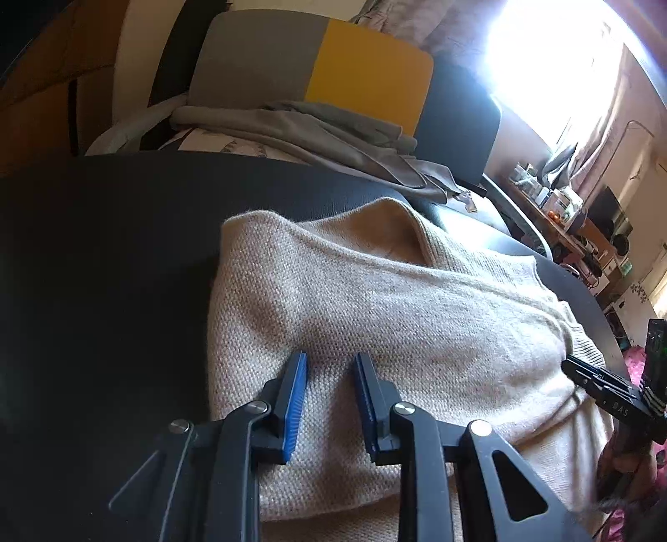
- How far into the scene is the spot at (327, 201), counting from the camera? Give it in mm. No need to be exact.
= 265
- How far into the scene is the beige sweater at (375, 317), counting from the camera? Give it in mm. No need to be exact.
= 137
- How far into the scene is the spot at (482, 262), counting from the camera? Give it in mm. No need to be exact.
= 221
